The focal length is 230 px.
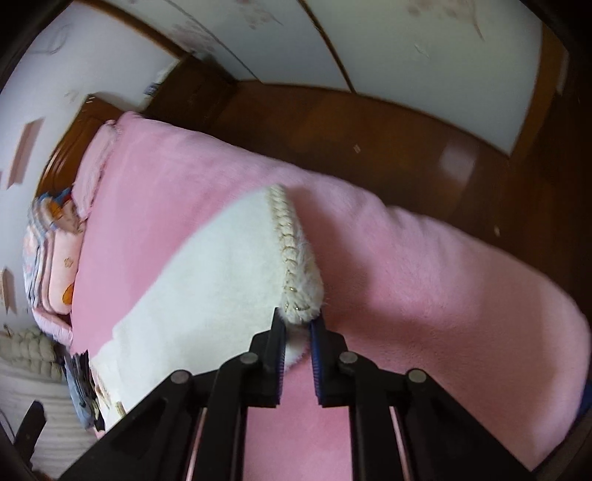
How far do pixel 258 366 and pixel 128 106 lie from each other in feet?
6.237

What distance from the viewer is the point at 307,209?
0.544ft

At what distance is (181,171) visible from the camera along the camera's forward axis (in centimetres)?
28.1

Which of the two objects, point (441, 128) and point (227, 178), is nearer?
point (227, 178)

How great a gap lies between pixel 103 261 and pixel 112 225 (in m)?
0.103

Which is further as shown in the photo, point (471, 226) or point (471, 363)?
point (471, 226)

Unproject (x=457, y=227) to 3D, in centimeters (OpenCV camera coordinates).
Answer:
(46.5, -8.1, 53.0)

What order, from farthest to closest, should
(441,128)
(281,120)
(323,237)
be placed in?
(281,120) > (441,128) > (323,237)

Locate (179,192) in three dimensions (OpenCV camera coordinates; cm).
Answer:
(-15.1, -8.4, 26.7)

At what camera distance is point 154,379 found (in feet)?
0.662

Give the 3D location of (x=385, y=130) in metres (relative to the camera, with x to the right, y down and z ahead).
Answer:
(0.327, -0.449, 0.686)

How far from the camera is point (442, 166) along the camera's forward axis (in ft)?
1.874

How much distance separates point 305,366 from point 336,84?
1.122 meters

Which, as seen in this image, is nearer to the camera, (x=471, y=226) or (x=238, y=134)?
(x=471, y=226)

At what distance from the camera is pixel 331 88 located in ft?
2.800

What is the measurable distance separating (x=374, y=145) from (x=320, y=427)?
31.72 inches

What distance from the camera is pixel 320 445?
0.360 feet

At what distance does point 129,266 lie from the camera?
32.0cm

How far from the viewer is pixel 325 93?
852 mm

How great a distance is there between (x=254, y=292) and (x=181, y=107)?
1484mm

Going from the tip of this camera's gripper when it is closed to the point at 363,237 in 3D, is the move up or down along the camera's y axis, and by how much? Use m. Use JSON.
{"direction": "up", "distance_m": 0.049}

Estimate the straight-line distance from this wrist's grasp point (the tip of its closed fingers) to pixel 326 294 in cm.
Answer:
2.5

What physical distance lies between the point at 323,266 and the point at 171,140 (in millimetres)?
390

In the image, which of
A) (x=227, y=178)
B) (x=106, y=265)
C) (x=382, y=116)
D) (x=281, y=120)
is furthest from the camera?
(x=281, y=120)

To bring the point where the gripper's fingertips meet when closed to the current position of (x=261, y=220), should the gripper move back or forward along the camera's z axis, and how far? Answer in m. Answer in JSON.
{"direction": "forward", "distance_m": 0.034}

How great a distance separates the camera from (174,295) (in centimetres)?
20.5

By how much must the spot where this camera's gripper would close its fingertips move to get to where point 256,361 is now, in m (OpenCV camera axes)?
(-0.015, 0.003, -0.051)
